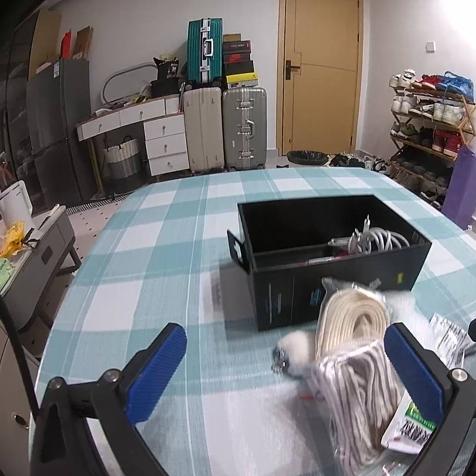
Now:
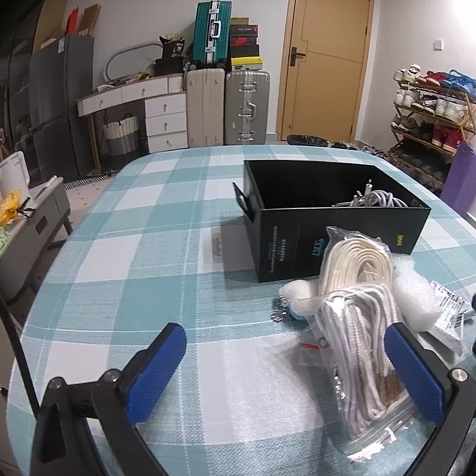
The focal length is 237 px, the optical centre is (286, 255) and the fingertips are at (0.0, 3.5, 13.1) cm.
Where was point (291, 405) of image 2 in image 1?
[291, 452]
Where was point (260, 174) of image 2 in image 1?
[252, 223]
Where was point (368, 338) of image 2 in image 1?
[362, 394]
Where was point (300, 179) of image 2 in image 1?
[296, 217]
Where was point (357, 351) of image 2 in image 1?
[350, 409]
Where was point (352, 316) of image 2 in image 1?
[345, 378]
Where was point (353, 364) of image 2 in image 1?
[346, 421]
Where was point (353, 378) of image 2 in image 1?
[347, 432]
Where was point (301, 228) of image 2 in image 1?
[296, 283]
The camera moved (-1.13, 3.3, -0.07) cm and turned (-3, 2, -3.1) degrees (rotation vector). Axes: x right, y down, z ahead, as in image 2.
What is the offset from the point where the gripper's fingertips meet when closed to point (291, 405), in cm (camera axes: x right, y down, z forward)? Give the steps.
In image 1: (291, 452)
Lens distortion: too large to triangulate
Estimated depth ≈ 13.0 cm
Right of the camera ≈ 0.3 cm
Down from the camera ≈ 9.6 cm
Offset = (right, down, depth) − fingertips = (0.3, 9.6, 13.0) − (0.0, 3.5, 13.1) = (0.3, 6.1, -0.1) cm
Between the fingers? no
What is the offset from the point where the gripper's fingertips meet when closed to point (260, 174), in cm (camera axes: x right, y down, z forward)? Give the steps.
In image 1: (252, 223)
Lens distortion: too large to triangulate
Estimated depth ≈ 25.8 cm
Right of the camera ≈ -2.9 cm
Down from the camera ≈ -9.2 cm
Offset = (right, down, depth) − fingertips = (-2.9, -9.2, 25.8) − (0.0, 3.5, 13.1) = (-2.9, -12.7, 12.7) cm
Between the fingers? no
